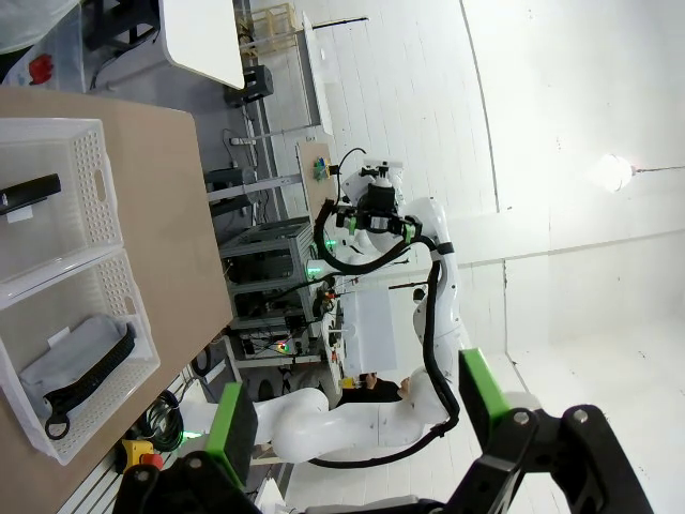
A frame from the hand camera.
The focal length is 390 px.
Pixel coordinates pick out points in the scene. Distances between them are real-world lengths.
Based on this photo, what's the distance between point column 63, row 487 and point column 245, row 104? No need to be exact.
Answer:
403 cm
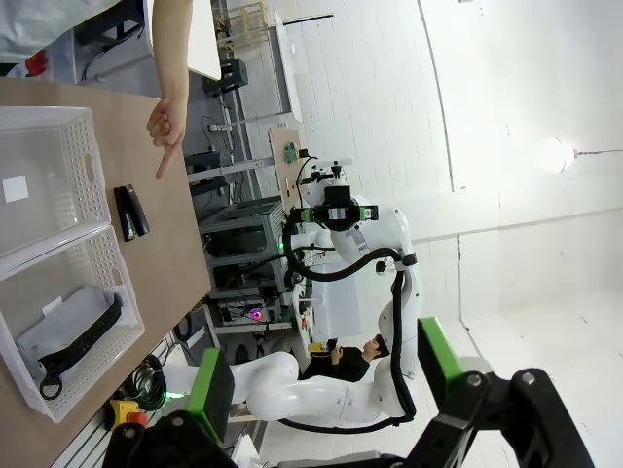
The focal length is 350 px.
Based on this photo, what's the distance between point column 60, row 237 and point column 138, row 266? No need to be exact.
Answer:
28 cm
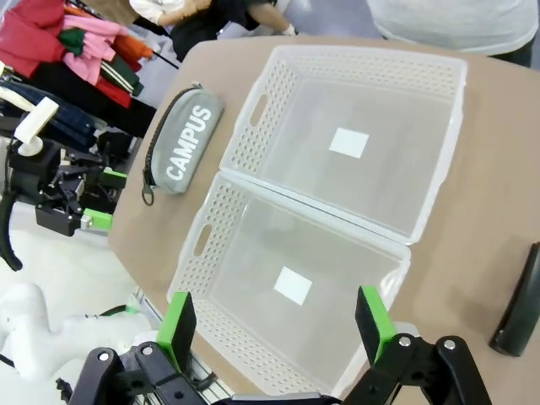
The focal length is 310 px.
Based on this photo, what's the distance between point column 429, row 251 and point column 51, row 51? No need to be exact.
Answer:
164 cm
